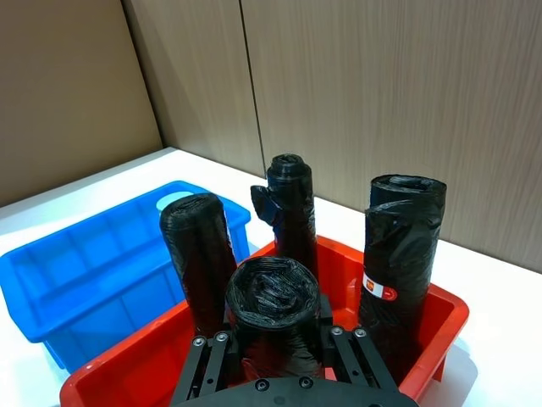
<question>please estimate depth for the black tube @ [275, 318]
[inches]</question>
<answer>5.0 in.</answer>
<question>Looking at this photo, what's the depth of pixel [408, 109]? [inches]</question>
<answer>14.8 in.</answer>
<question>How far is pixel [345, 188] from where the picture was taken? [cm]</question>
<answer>49.8 cm.</answer>
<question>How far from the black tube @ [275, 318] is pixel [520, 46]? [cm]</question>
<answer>31.7 cm.</answer>
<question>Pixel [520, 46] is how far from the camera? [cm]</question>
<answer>28.2 cm.</answer>
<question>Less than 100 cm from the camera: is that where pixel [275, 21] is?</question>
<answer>Yes.</answer>
